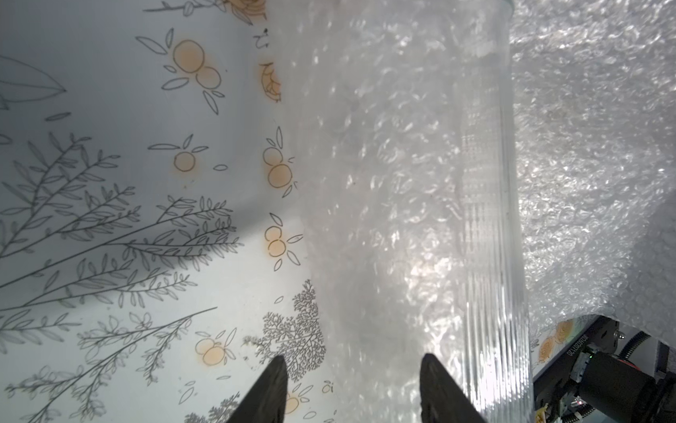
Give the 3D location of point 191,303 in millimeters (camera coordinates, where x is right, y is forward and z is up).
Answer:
(-72, 136, -43)

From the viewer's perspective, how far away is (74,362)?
0.120 metres

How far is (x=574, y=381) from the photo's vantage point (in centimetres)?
32.2

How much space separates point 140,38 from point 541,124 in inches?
8.02

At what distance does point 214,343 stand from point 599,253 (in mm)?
289

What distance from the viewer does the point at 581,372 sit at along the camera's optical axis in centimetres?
31.8

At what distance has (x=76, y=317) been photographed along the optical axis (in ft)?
0.388

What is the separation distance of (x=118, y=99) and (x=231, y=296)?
3.76 inches

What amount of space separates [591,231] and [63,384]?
1.062ft

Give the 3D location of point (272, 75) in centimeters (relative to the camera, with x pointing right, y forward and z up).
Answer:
(-3.2, 13.5, 6.3)

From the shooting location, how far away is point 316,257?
0.158 meters

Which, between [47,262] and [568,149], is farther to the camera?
[568,149]

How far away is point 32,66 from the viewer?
10.2 cm

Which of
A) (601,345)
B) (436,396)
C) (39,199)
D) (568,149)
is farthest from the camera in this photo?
(601,345)

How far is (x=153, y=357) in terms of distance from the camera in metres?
0.133

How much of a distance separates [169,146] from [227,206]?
0.034m

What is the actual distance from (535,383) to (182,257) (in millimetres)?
392

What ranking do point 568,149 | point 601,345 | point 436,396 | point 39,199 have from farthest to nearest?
point 601,345, point 568,149, point 39,199, point 436,396

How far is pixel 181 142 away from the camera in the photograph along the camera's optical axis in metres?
0.124

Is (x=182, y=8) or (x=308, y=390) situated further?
(x=308, y=390)

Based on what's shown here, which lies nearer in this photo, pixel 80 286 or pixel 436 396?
pixel 436 396

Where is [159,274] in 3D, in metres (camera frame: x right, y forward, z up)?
(-0.083, 0.128, -0.027)

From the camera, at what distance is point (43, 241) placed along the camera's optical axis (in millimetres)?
110
